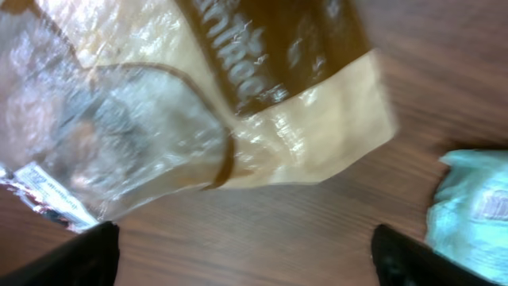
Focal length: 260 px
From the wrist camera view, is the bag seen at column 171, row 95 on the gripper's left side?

Yes

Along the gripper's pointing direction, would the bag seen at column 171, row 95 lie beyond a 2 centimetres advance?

Yes

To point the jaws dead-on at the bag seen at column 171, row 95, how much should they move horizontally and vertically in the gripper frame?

3.8 centimetres left, 4.1 centimetres up

